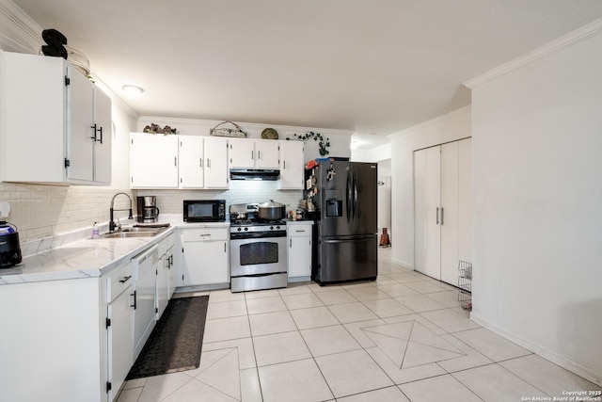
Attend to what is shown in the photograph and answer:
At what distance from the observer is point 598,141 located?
1.84 metres

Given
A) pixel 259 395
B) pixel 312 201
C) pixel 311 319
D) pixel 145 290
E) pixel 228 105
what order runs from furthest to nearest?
pixel 312 201 → pixel 228 105 → pixel 311 319 → pixel 145 290 → pixel 259 395

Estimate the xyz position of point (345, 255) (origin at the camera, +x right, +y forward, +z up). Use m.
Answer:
(0.66, 3.89, -0.81)

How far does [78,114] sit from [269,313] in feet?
8.10

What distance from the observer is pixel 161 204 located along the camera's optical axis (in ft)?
13.0

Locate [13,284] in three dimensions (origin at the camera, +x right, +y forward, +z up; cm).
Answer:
(-143, 131, -42)

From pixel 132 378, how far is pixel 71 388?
60 centimetres

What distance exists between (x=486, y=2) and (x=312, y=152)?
3140mm

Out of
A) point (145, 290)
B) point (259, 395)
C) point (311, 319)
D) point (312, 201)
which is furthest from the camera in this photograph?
point (312, 201)

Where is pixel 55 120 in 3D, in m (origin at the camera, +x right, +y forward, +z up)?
(-1.55, 1.66, 0.51)

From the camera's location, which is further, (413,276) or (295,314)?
(413,276)

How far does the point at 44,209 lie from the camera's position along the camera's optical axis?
78.4 inches

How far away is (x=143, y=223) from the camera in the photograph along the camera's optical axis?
11.8 ft

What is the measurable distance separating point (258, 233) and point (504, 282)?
280 cm

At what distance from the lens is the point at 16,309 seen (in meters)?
1.32

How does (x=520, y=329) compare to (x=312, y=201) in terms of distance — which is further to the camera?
(x=312, y=201)

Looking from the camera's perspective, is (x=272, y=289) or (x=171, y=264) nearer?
(x=171, y=264)

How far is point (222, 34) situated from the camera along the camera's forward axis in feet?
6.49

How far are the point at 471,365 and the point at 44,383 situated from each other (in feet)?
8.96

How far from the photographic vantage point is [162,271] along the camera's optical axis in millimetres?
2764

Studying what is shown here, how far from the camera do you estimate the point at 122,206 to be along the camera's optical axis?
11.2ft

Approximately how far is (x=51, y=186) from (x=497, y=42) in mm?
3714

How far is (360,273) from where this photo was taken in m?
3.96
